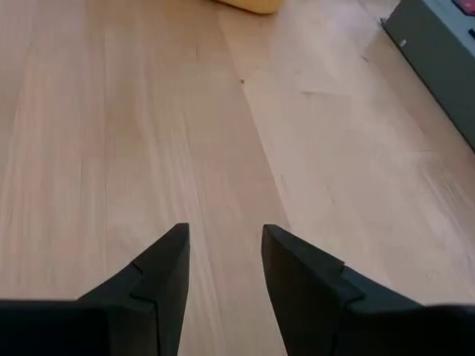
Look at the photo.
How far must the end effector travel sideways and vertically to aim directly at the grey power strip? 0.192 m right and 0.073 m up
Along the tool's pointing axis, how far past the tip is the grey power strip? 0.195 m
